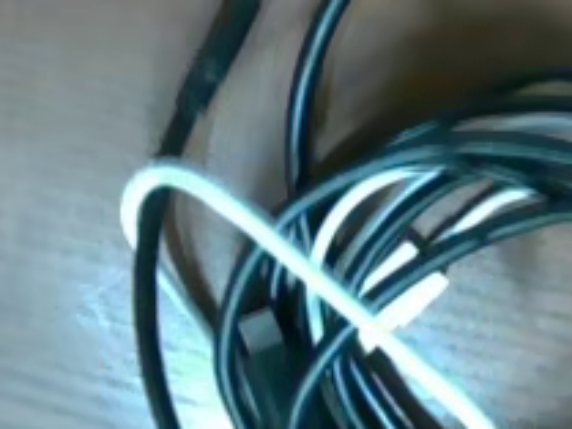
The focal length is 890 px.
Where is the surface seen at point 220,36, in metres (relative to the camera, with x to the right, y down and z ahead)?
(-0.012, -0.035, 0.186)

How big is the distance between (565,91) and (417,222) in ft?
0.135

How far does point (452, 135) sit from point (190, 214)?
5.9 cm

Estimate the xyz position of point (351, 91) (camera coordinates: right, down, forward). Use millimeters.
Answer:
(14, -25, 188)

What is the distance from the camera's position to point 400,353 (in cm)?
19.0

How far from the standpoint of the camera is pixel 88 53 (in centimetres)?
19.1

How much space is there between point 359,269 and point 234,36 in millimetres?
53

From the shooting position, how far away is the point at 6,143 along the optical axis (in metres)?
0.197

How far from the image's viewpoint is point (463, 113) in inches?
7.15

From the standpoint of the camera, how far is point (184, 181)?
0.192 m

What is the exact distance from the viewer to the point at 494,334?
0.645 ft

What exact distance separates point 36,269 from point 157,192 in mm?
33

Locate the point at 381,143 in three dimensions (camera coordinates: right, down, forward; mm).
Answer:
(21, -15, 189)

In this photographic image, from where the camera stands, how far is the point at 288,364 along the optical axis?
19.1 cm

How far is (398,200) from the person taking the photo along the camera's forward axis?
0.596ft

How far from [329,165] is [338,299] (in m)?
0.029

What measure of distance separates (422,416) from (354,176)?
0.061m

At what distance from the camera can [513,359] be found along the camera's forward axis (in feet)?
0.647
